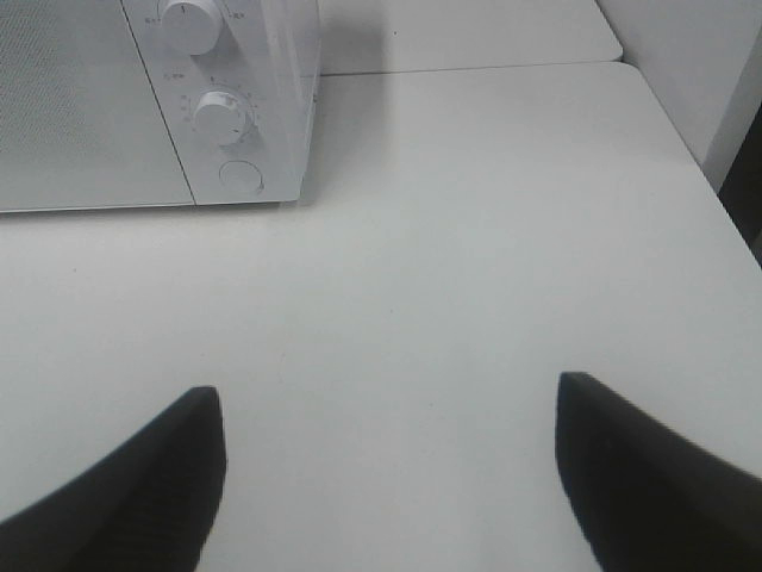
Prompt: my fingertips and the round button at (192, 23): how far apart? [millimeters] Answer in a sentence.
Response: From the fingertips, the distance to the round button at (192, 23) comes to 355 millimeters.

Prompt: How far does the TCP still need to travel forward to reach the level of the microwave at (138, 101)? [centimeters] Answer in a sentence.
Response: Counting only the direction the gripper points, the microwave at (138, 101) is ahead of the jaw tips by 36.6 centimeters.

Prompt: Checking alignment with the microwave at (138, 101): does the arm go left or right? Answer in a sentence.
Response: To center on the microwave at (138, 101), the arm must translate left.

